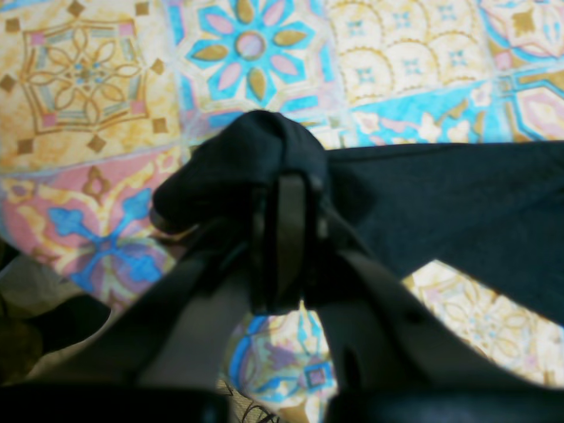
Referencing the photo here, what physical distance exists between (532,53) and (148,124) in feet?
0.74

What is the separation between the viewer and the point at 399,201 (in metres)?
0.16

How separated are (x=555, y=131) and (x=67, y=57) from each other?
0.907 ft

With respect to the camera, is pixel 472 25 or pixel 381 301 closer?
pixel 381 301

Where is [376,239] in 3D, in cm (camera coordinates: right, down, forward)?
(4.7, 1.4, 15.7)

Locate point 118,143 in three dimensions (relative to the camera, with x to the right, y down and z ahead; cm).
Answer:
(-8.4, -3.5, 16.5)

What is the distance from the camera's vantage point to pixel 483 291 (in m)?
0.17

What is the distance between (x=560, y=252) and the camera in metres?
0.17

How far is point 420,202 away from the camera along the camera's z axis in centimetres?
16.1

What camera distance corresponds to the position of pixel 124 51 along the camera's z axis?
0.563 feet

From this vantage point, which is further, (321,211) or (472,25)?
(472,25)

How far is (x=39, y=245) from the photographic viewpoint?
0.509 ft

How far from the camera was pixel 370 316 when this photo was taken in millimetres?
66

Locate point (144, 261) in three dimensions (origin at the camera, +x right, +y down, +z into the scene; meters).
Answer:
(-0.067, 0.025, 0.157)

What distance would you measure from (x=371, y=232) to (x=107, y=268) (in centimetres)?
13.0

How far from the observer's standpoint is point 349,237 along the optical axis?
0.09m

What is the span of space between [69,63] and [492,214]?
9.28 inches

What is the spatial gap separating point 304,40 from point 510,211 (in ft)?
0.48

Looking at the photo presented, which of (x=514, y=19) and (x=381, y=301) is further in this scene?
(x=514, y=19)

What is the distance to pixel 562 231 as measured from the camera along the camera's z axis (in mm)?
171

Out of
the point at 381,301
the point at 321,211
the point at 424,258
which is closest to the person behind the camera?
the point at 381,301

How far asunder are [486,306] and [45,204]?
0.763ft

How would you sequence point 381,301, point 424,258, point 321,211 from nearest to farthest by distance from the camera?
point 381,301 < point 321,211 < point 424,258
